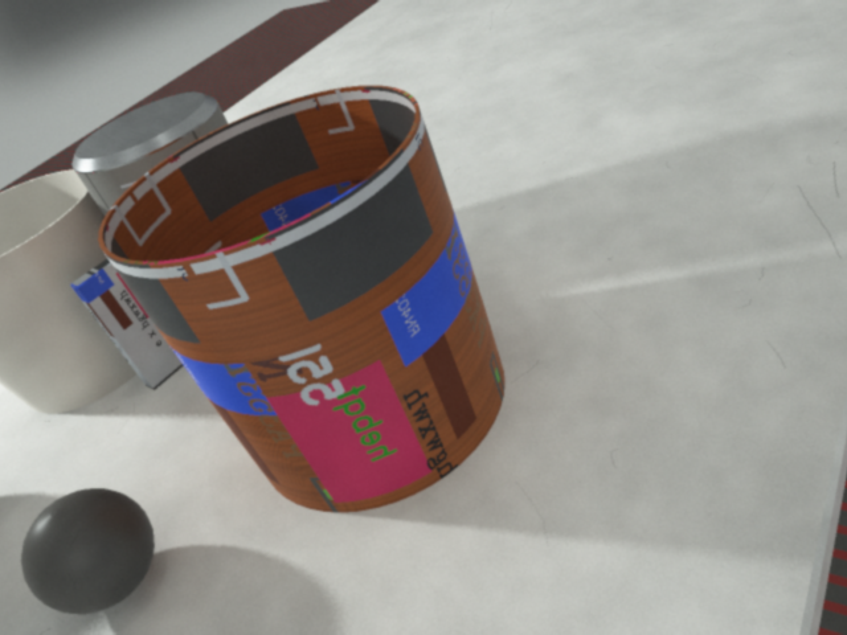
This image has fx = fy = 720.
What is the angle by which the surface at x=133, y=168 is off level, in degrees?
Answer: 89
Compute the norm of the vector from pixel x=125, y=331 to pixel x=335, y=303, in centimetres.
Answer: 18.4
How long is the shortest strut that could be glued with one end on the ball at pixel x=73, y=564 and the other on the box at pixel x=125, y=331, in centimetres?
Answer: 9.5
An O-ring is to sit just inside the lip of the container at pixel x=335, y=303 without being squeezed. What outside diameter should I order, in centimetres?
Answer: 10.9
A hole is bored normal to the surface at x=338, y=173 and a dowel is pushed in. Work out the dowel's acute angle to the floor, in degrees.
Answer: 0
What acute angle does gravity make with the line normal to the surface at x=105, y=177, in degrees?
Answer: 90
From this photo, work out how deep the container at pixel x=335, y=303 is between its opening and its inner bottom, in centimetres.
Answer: 11.3
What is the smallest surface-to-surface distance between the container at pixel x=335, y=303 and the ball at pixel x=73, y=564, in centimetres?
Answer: 4.1
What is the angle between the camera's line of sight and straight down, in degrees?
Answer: 55
